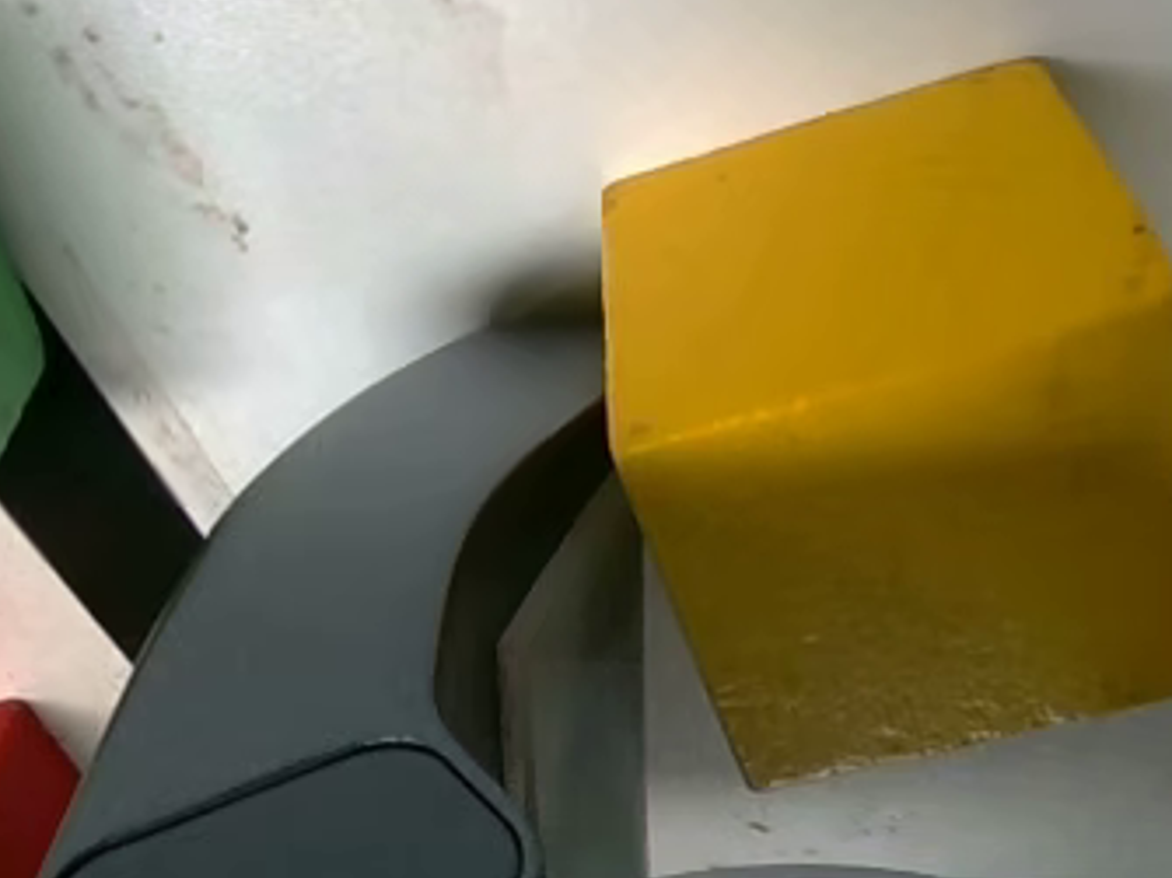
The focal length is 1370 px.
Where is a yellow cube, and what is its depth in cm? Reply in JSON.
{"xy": [907, 400], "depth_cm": 8.9}
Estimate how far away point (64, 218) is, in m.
0.121
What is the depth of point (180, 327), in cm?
12.9
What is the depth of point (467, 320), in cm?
12.9
